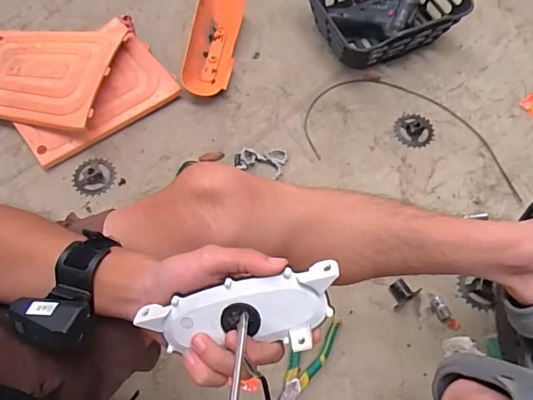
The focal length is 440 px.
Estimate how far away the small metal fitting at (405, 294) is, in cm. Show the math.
Edges: (394, 310), (421, 287)
True size ≈ 6.5 cm
Apparent size = sqrt((421 - 394)^2 + (310 - 287)^2) = 35 px
Depth = focal length * true size / apparent size = 440 * 6.5 / 35 = 81.7 cm
